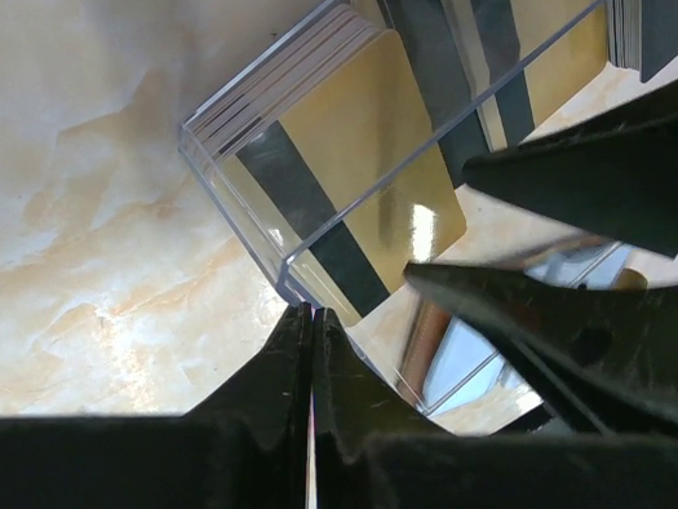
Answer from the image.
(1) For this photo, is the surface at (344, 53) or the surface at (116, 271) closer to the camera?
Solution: the surface at (344, 53)
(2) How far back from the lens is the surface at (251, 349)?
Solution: 20.9 cm
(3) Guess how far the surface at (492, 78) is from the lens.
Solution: 17.4 cm
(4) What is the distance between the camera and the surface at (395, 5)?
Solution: 14.5 cm
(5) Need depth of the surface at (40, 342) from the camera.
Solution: 15.7 cm
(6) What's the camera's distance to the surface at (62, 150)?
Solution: 12.9 cm
